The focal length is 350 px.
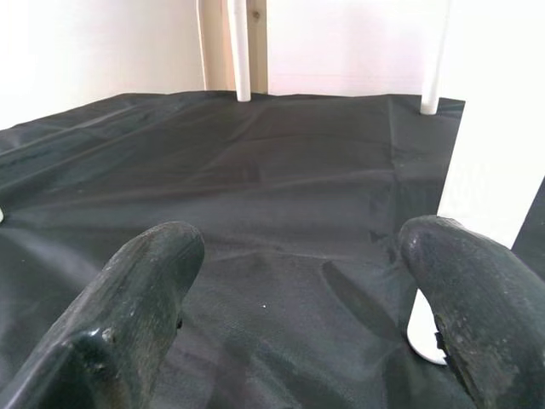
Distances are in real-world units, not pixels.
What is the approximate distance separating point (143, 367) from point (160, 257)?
0.072ft

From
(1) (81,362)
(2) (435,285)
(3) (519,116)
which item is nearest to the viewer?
(1) (81,362)

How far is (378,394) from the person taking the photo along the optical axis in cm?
13.4

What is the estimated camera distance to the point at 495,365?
0.06 meters

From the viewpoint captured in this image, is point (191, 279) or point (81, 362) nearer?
point (81, 362)

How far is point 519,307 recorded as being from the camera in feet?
0.20

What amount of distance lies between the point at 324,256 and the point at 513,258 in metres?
0.14

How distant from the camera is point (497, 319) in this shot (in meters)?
0.06

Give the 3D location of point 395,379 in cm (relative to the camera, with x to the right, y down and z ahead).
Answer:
(5.0, 7.2, 13.9)

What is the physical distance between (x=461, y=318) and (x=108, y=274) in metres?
0.07

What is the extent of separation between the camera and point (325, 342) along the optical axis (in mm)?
154

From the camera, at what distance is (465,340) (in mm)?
70

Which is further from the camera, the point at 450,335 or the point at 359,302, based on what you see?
the point at 359,302

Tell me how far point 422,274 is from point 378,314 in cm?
8.5

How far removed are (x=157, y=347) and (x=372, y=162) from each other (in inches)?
11.60

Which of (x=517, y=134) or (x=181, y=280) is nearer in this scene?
(x=181, y=280)

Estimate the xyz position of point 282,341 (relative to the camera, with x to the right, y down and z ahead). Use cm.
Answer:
(0.4, 6.4, 15.6)

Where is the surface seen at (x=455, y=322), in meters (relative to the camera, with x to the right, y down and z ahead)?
(0.039, 0.026, 0.073)

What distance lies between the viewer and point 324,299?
0.569 feet

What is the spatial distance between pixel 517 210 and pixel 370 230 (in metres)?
0.10

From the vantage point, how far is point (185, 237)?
0.09 meters

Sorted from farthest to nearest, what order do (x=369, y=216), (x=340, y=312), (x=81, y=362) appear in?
(x=369, y=216) > (x=340, y=312) > (x=81, y=362)

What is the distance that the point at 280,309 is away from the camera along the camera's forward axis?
0.17 m
